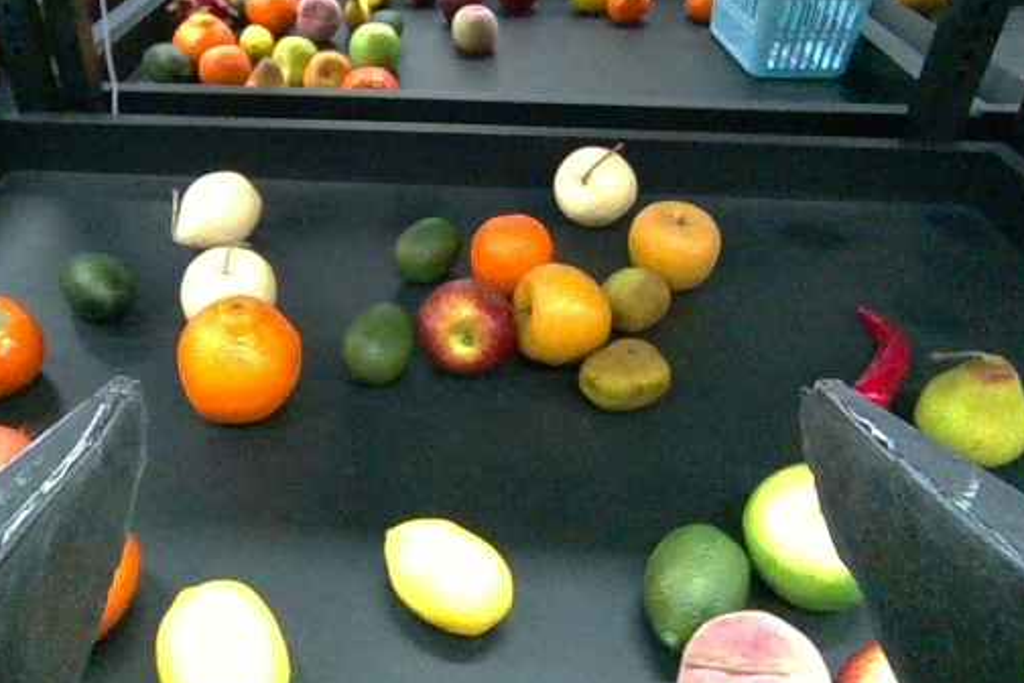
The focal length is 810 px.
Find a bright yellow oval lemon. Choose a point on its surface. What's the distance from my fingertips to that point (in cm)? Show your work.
Where the fingertips would meet: pixel (464, 409), depth ≈ 10.0 cm
Bright yellow oval lemon: pixel (445, 576), depth ≈ 49.2 cm
Ahead = object depth - fingertip depth = 49.2 - 10.0 = 39.2 cm
Right of the fingertips ≈ 2.0 cm
Down from the fingertips ≈ 19.0 cm
Total distance = sqrt(ahead^2 + right^2 + down^2) = sqrt(39.2^2 + 2.0^2 + 19.0^2) = 43.6 cm
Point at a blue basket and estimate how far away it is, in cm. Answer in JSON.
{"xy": [797, 5], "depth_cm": 148.6}
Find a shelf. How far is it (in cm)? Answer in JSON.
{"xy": [888, 281], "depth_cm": 83.2}
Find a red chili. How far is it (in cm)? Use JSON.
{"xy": [882, 354], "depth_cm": 69.9}
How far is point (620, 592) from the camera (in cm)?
52.1
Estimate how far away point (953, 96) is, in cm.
100.4
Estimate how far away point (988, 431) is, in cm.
58.0
